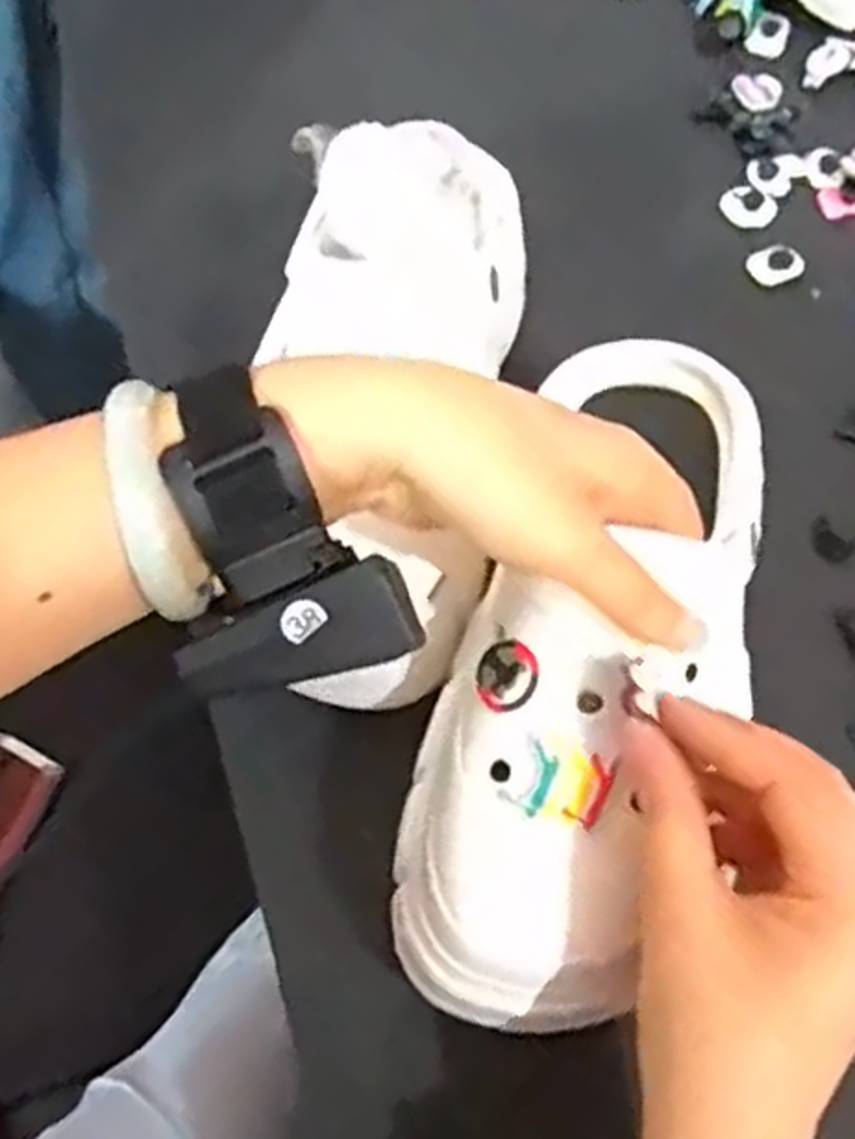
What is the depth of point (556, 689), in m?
0.351
